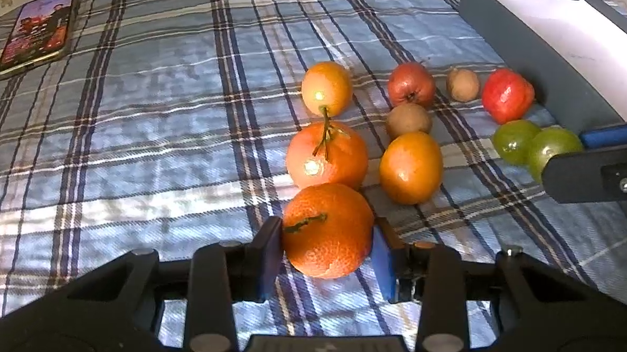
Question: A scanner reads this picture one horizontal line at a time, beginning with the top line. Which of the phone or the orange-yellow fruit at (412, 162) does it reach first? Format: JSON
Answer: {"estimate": "the phone"}

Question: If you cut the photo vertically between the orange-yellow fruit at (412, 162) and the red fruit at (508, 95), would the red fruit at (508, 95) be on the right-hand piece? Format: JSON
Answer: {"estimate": "yes"}

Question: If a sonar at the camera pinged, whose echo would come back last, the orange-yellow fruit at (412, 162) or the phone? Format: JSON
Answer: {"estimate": "the phone"}

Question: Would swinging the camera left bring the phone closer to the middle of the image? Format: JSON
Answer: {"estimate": "yes"}

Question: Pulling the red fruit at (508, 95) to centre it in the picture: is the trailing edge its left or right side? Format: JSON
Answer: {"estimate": "right"}

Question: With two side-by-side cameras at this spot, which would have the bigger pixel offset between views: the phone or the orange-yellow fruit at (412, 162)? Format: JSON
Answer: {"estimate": "the orange-yellow fruit"}

